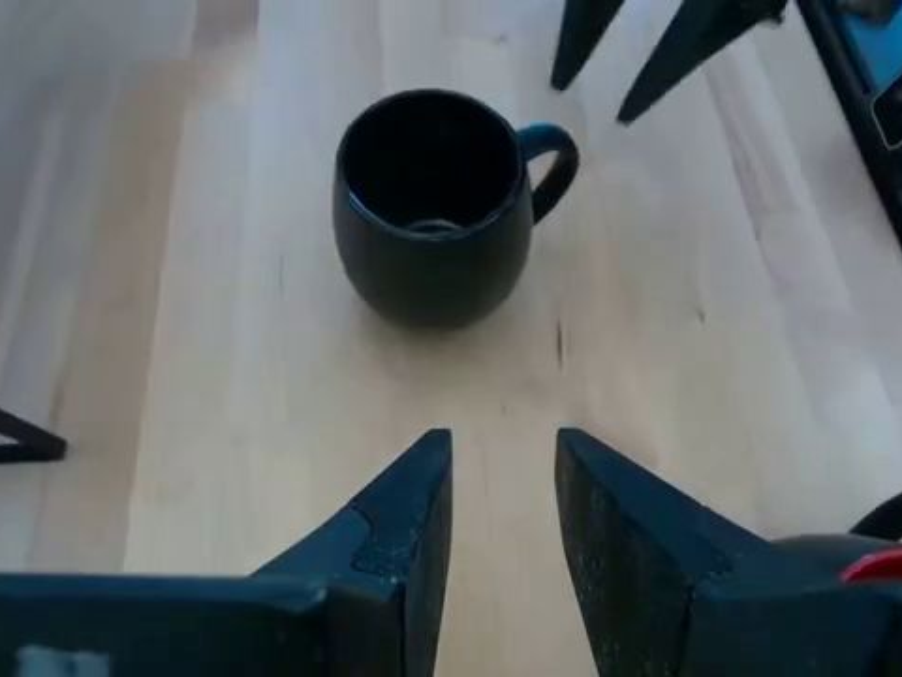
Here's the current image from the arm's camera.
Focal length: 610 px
In image space, the end effector points at the handle at pixel (542, 138) after moving up.
The distance from the fingertips to the black mug at pixel (442, 207) is 257 mm.
The gap between the jaw tips and the red-lined mug at pixel (863, 555) is about 185 mm.
With the gripper as reference, the handle at pixel (542, 138) sits to the right.
Looking down the gripper's axis, the fingertips are behind the handle at pixel (542, 138) by 218 mm.
